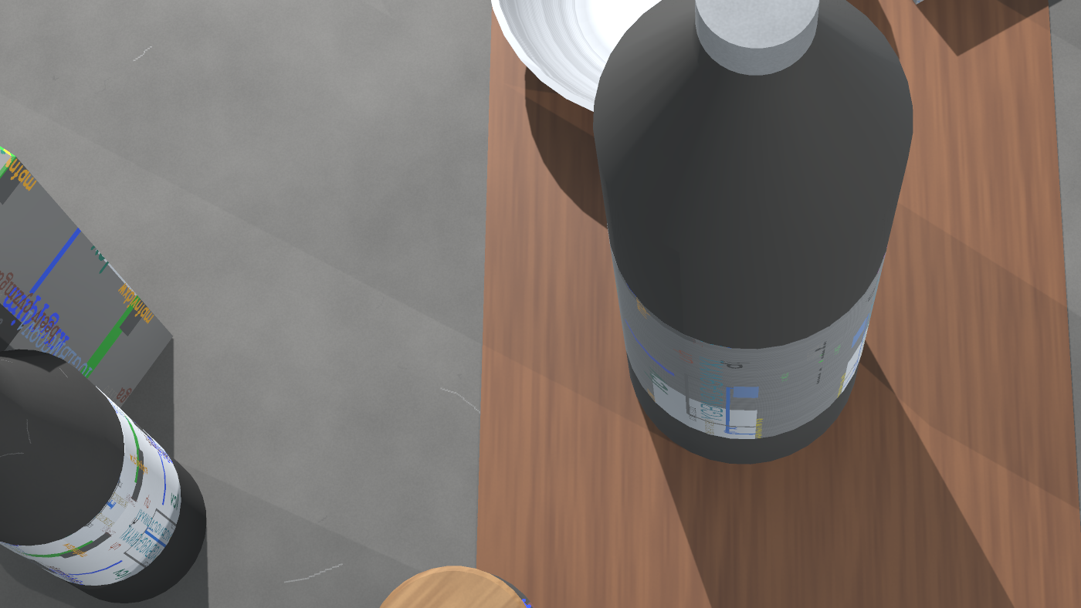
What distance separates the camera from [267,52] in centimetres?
84.7

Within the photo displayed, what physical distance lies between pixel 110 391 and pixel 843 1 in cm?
34.9

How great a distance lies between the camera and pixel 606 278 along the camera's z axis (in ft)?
2.640

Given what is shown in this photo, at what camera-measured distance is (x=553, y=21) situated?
32.55 inches

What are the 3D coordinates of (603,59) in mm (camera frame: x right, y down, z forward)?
(25, -98, 828)

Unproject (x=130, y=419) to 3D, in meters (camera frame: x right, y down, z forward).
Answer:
(-0.141, 0.040, 0.711)

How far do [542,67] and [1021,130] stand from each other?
0.622 ft

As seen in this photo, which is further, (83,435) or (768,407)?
(768,407)

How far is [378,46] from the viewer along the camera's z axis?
0.843 meters

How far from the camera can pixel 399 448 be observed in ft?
2.596

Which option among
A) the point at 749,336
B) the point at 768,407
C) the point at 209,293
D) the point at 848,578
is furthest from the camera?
the point at 209,293

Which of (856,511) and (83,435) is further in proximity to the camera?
(856,511)

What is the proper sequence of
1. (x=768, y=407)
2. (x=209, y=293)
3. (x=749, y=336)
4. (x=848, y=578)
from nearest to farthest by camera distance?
(x=749, y=336) < (x=768, y=407) < (x=848, y=578) < (x=209, y=293)

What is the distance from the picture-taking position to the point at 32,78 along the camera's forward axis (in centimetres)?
85.2

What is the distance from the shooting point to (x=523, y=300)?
80.5cm

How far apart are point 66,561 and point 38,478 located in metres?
0.073

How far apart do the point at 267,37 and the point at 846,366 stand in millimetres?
290

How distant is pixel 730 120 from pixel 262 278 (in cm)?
33.6

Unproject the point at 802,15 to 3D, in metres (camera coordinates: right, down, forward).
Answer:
(0.062, -0.069, 0.493)

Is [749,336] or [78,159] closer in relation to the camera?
[749,336]

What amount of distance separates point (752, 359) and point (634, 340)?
0.067 metres

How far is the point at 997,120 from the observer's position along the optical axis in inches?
31.94

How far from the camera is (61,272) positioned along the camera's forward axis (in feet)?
2.291
